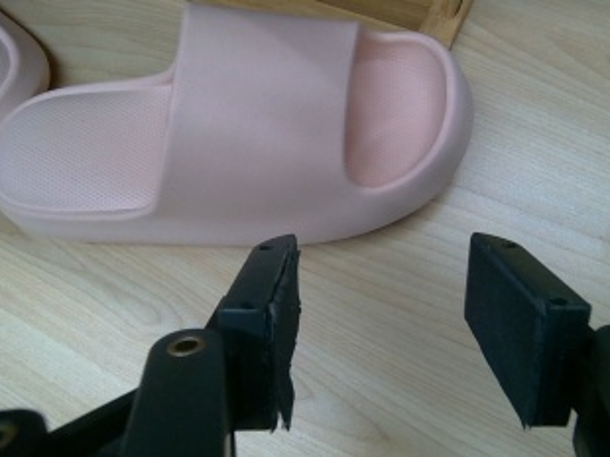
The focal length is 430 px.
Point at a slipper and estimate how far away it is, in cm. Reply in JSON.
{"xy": [294, 132], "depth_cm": 17.8}
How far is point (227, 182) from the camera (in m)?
0.182
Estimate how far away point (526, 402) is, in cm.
7.7
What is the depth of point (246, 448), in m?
0.202
